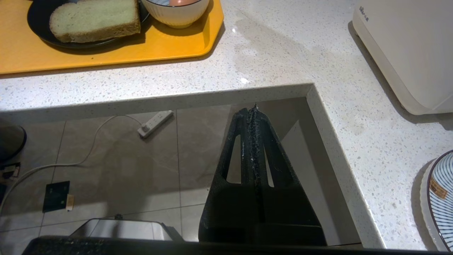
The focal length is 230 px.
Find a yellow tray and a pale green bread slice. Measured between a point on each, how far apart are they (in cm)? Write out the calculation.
Yellow tray: at (165, 43), depth ~ 39.4 cm
Pale green bread slice: at (92, 20), depth ~ 36.6 cm
Offset in the image plane ~ 11.5 cm
Depth offset = 39.4 - 36.6 = 2.8 cm
Total distance = sqrt(offset in the image plane**2 + depth offset**2) = sqrt(11.5**2 + 2.8**2) = 11.8 cm
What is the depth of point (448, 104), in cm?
28.5
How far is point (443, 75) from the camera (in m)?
0.272
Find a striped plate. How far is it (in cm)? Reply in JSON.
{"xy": [436, 190], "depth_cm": 27.3}
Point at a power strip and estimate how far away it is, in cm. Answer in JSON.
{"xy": [148, 126], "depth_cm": 126.7}
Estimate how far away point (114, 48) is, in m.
0.383
